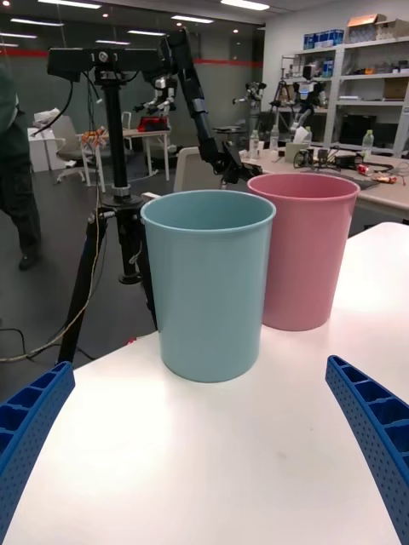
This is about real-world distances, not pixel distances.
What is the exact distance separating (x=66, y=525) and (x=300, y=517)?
216mm

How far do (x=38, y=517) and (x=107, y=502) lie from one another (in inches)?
2.51

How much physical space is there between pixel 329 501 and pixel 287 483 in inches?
1.59

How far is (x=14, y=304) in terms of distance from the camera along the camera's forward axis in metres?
2.285

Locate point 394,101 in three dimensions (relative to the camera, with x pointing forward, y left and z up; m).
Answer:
(5.965, -3.458, 3.110)

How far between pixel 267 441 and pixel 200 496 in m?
0.095

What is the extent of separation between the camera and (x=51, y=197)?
4713 millimetres

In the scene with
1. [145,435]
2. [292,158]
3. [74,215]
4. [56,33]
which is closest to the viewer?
[145,435]

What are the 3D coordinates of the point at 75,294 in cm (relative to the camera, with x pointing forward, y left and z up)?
(82.6, 31.6, -5.0)

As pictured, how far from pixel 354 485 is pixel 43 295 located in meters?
2.420

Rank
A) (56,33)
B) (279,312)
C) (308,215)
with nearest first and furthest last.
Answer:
(308,215) < (279,312) < (56,33)

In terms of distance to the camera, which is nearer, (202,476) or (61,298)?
(202,476)

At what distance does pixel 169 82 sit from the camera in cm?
542.1

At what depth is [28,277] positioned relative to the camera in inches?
103.28

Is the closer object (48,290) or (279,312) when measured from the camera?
(279,312)

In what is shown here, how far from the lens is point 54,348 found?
188.9cm

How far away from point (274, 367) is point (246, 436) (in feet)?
0.399

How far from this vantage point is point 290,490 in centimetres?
33.0

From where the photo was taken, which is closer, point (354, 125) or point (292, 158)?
point (292, 158)

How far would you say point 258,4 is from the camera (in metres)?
6.481

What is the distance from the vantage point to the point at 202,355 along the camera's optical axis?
43.0cm

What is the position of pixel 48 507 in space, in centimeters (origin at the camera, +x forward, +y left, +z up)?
(32.0, 14.9, -22.6)

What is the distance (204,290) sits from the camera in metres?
0.377
